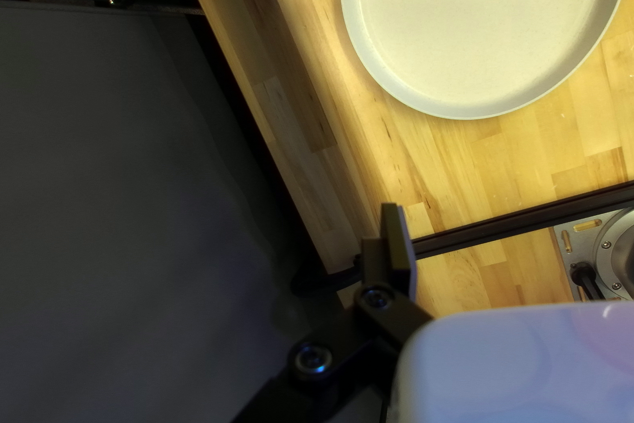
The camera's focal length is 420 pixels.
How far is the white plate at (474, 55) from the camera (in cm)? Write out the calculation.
Actual span ≈ 21.4 cm
Edge pixels: (361, 60), (584, 60)
Span in pixels = 584 - 361 = 223 px
Distance = focal length * actual span / span in pixels = 420 * 21.4 / 223 = 40.3 cm
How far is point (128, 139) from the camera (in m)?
0.44
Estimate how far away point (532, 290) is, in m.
0.51
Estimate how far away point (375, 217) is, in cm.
51.9
